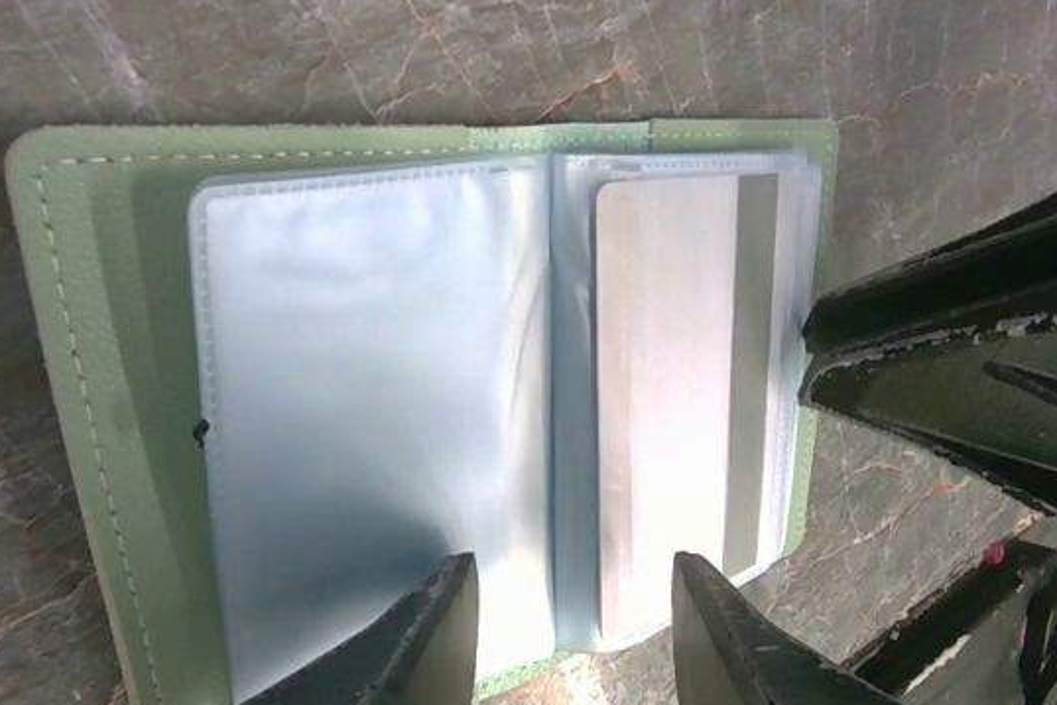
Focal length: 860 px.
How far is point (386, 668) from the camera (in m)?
0.09
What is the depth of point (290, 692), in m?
0.09
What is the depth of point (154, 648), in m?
0.12
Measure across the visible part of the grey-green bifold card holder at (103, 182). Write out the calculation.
Real size ~ 9.6 cm
Edges: (414, 127), (530, 658)
Apparent size = sqrt((530 - 414)**2 + (658 - 127)**2) = 544 px
